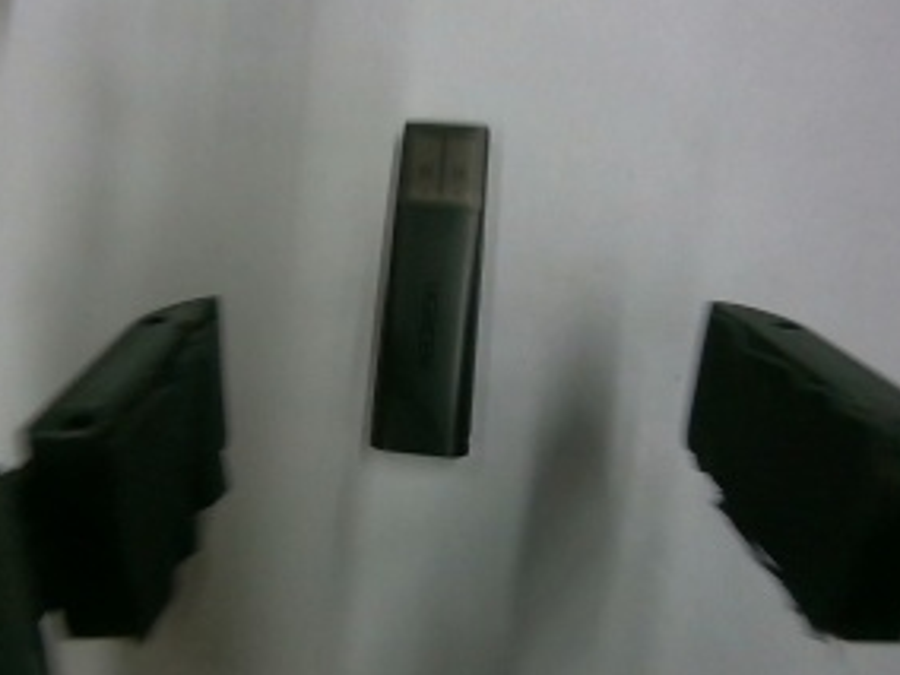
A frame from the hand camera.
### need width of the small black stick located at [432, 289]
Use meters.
0.017 m.

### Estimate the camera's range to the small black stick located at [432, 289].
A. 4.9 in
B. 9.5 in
A

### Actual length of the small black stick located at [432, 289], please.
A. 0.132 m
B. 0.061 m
B

